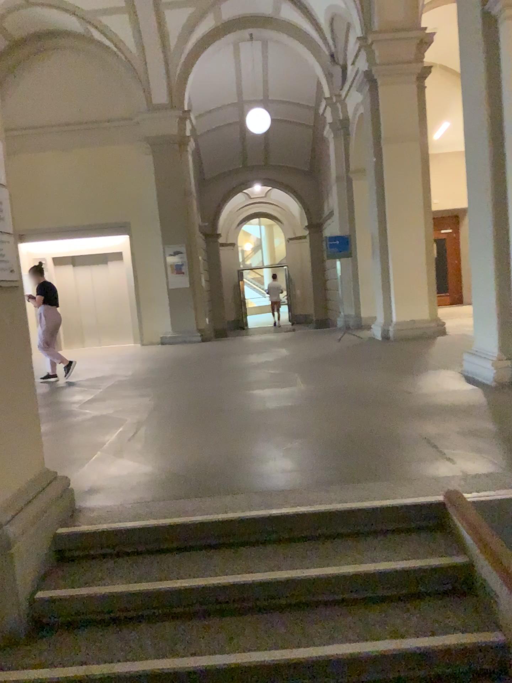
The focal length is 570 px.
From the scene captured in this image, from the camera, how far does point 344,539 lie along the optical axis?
258 centimetres

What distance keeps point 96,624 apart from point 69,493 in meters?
0.73

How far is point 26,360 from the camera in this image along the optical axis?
2711mm

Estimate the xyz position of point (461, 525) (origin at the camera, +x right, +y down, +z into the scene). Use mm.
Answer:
(830, 756, 2303)

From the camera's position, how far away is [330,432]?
395 cm

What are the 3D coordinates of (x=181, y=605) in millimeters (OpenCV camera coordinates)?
(-315, 1106, 2357)

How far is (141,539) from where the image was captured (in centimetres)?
260

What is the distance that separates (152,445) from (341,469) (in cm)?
143

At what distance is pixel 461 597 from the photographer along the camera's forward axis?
227 cm

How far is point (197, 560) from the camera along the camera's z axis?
8.17ft

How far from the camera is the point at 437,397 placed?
15.3 feet

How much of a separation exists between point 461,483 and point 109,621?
174 centimetres

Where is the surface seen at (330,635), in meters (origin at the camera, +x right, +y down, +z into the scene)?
(0.28, 1.11, 2.13)

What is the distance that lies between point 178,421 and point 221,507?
73.2 inches

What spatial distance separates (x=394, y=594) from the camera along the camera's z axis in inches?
91.7

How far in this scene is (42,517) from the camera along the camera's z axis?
99.3 inches

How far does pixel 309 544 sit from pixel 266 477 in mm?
620
